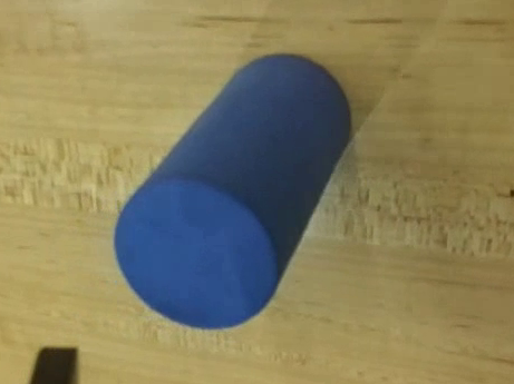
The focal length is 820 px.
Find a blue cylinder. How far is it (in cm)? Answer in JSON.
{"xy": [214, 218], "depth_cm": 16.4}
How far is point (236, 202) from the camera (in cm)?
16.1
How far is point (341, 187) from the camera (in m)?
0.232
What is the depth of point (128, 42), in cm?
23.6
